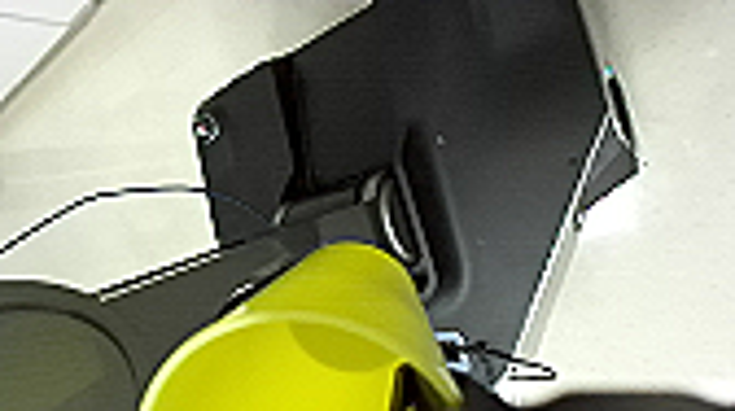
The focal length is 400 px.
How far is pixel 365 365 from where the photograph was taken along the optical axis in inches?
6.21

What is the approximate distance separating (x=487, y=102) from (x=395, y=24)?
0.160 meters

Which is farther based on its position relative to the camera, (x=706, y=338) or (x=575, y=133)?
(x=706, y=338)

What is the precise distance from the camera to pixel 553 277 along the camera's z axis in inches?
18.13

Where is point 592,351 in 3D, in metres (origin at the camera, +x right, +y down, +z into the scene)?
(0.403, 0.262, 0.705)

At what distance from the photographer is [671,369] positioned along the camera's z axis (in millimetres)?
652

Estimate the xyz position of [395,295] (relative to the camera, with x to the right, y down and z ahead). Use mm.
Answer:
(11, 32, 143)

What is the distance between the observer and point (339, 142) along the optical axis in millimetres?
611

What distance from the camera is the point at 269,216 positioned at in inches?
25.98

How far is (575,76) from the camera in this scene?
0.406 meters

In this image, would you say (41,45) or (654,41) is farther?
(41,45)

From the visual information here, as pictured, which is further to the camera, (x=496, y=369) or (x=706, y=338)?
(x=706, y=338)

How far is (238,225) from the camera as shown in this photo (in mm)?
710

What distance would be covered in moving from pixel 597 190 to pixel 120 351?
472 millimetres

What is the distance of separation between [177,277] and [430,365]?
20.5cm

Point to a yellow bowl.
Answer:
(330, 330)

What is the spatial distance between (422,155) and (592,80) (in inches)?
7.65

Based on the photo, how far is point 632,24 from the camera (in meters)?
0.604
